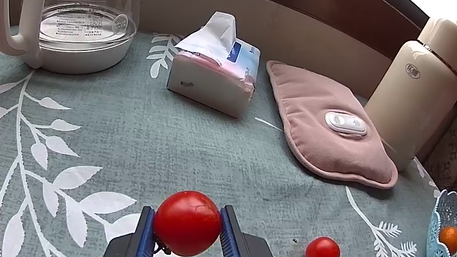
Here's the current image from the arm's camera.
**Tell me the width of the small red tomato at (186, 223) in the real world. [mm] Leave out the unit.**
27

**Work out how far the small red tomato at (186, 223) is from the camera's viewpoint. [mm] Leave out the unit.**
108

